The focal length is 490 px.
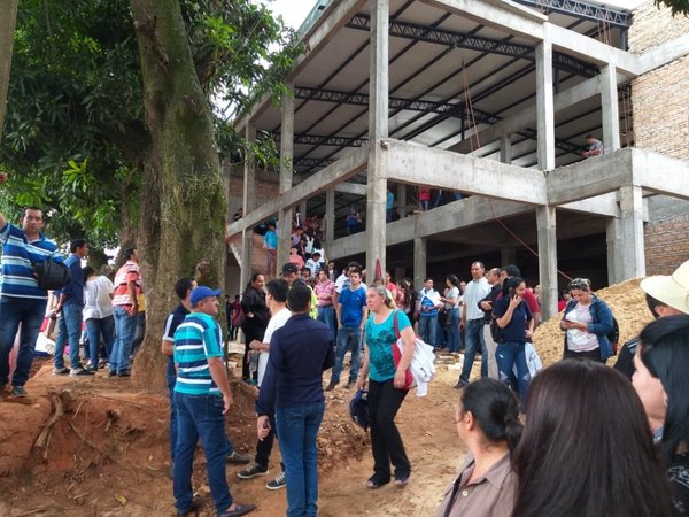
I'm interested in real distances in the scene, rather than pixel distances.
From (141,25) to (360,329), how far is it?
183 inches

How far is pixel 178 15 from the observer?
538 centimetres

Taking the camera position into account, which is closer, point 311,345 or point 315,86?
point 311,345

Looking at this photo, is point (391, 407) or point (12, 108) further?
point (12, 108)

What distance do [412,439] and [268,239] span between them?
10.7 m

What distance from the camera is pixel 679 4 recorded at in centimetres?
456

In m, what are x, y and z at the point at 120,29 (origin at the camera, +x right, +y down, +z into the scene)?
(-3.17, -3.23, 6.95)

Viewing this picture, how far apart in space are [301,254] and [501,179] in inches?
257

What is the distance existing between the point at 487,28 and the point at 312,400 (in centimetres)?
1189

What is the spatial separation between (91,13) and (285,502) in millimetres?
6642

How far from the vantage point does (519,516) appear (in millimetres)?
1101

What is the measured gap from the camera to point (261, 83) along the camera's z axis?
895cm

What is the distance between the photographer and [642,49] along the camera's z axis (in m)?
13.6

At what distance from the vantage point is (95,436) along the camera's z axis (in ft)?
14.7

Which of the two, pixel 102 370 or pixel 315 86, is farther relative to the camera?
pixel 315 86

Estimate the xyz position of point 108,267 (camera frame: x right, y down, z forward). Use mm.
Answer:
(-6551, 239, 13664)

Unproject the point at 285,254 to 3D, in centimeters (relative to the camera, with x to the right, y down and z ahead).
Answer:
(-165, -11, 1377)

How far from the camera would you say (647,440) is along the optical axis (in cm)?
109

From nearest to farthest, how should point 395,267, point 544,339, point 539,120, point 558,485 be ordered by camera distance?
1. point 558,485
2. point 544,339
3. point 539,120
4. point 395,267

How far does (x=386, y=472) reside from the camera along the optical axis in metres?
4.04

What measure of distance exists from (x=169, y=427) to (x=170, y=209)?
7.41ft

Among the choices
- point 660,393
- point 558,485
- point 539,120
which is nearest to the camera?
point 558,485

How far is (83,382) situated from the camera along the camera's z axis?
18.6 feet
